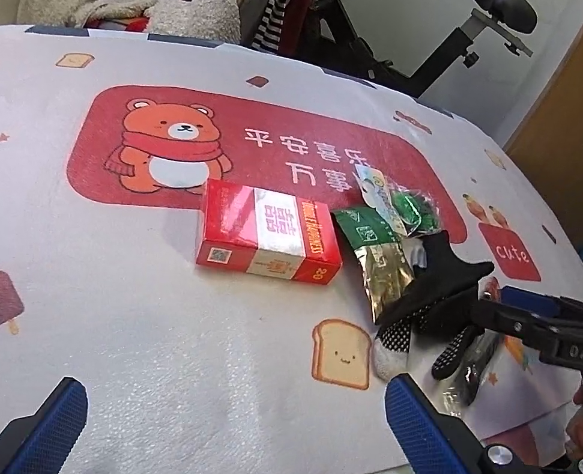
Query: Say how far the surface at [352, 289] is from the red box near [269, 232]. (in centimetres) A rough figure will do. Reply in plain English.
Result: The red box near [269, 232] lies at a distance from the surface at [352, 289] of about 7 cm.
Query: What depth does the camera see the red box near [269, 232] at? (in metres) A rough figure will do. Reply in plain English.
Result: The camera sees the red box near [269, 232] at a depth of 0.22 m.
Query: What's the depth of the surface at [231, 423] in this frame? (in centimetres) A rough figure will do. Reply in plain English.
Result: The camera sees the surface at [231, 423] at a depth of 17 cm.
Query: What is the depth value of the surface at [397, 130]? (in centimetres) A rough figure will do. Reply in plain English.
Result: The distance between the lens and the surface at [397, 130] is 47 cm.
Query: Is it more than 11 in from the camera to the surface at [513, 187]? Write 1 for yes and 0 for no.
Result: 1
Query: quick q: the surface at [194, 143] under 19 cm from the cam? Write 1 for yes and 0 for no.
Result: 0
